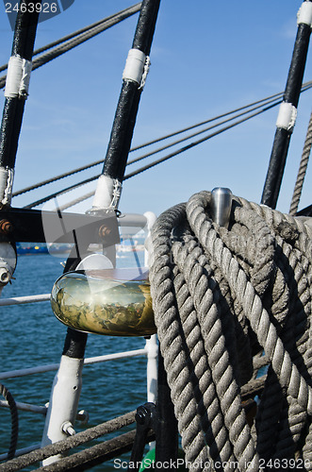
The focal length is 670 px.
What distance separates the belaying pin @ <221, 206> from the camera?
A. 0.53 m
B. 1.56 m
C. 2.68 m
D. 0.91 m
B
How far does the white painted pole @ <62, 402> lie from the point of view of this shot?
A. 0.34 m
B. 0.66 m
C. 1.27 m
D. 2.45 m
D
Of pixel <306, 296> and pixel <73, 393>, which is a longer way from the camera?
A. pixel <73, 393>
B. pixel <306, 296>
A
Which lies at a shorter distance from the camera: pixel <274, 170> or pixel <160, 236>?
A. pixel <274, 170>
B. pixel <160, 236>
B
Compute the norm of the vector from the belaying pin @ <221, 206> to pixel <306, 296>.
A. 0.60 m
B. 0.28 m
B
